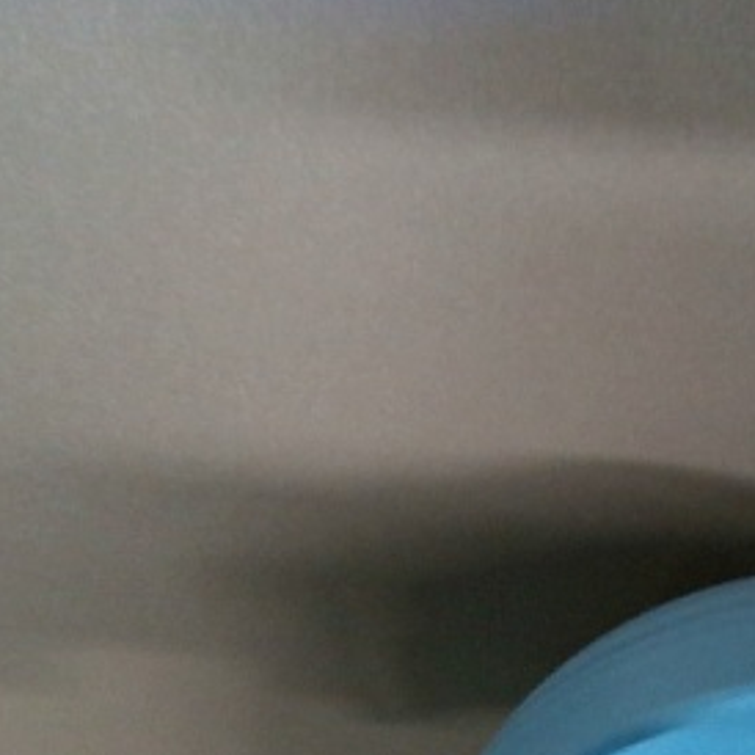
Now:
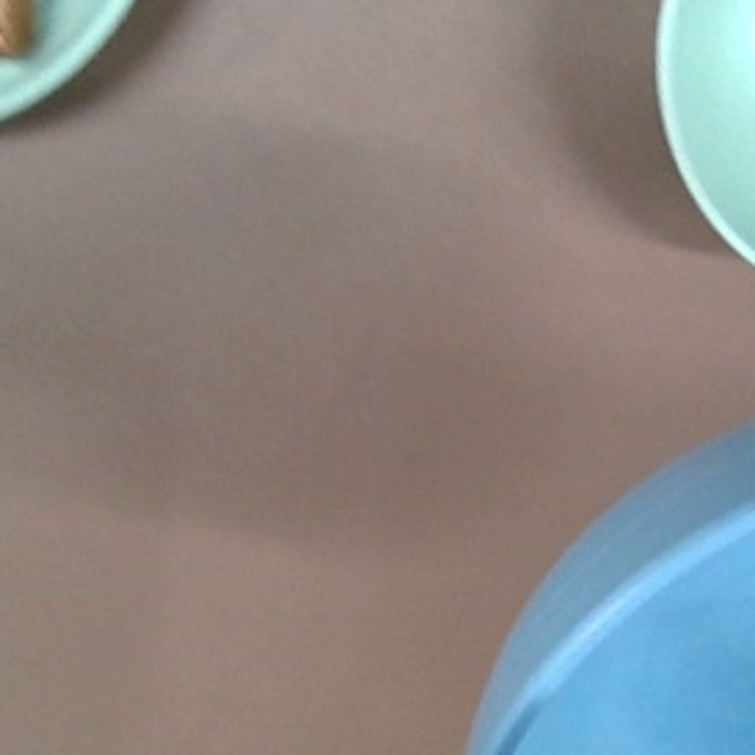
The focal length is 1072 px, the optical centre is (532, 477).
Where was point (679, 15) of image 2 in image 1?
out of view
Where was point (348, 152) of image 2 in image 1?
out of view
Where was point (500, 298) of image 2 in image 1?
out of view
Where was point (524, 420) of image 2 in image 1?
out of view
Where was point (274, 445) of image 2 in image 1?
out of view
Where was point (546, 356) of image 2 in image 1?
out of view
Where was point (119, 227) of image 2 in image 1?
out of view
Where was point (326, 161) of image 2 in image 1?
out of view
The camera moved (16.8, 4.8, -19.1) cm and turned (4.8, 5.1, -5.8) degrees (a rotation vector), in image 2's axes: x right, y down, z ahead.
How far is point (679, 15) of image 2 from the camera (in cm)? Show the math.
Same point in image 1: out of view, so can't triangulate
Estimated depth ≈ 27.0 cm
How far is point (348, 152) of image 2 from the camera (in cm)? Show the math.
Same point in image 1: out of view, so can't triangulate
Estimated depth ≈ 33.3 cm
